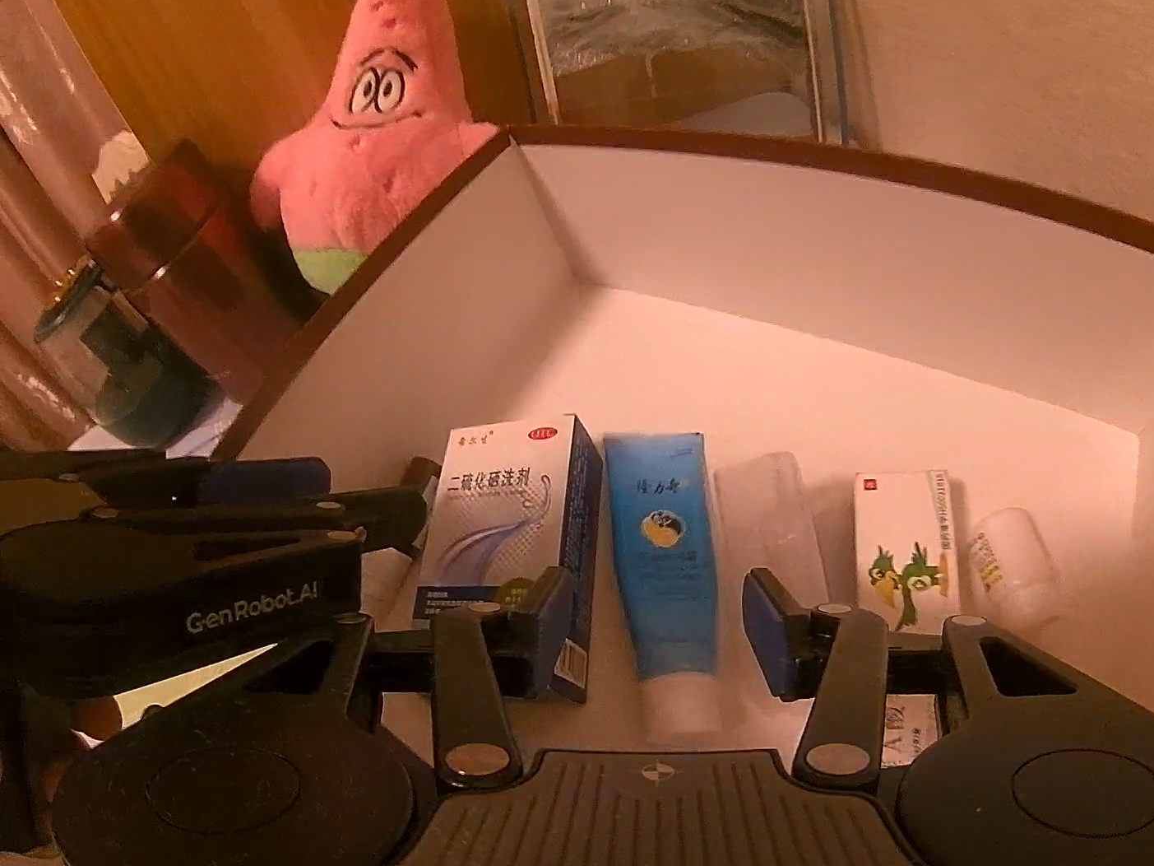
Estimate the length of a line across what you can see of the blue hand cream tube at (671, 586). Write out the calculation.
Real span ≈ 4.0 cm
Opposite edges: (620, 592), (717, 582)
Span in the image = √((717 − 620)² + (592 − 582)²) = 98 px
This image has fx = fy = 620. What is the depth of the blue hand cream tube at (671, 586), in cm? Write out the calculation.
Depth = focal length × real span ÷ span in the image = 620 × 4.0 ÷ 98 = 25.3 cm
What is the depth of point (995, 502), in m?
0.237
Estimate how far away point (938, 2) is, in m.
0.245
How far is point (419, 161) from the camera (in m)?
0.313
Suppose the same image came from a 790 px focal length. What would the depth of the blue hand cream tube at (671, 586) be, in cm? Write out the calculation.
Depth = focal length × real span ÷ span in the image = 790 × 4.0 ÷ 98 = 32.2 cm
